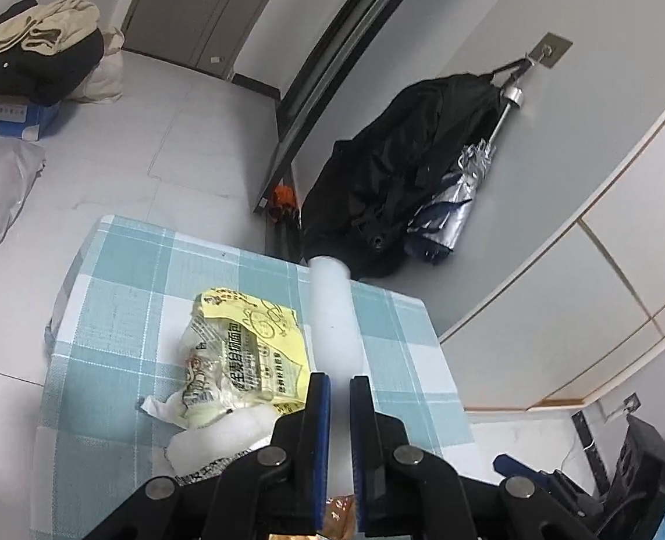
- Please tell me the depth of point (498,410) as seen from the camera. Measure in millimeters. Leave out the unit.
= 992
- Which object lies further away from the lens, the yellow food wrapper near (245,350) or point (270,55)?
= point (270,55)
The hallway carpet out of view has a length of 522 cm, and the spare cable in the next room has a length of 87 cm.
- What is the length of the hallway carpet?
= 522 cm
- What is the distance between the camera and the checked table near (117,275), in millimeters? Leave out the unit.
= 281
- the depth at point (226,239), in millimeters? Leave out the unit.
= 1042
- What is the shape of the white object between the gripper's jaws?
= Long and cylindrical
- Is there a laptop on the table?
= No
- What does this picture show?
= A black gripper is over a table with a blue and white checked cover, with a long white object between its jaws, a yellow wrapper on the table and a black bag hanging on the wall behind.
